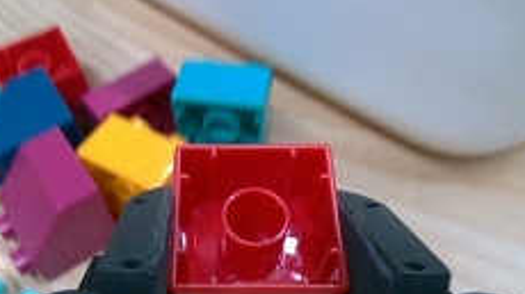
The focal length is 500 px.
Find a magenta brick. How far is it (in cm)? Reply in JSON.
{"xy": [55, 219], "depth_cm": 14.6}
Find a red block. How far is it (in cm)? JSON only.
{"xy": [268, 208], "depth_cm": 9.8}
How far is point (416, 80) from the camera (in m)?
0.154
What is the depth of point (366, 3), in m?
0.147
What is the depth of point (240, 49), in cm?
22.2
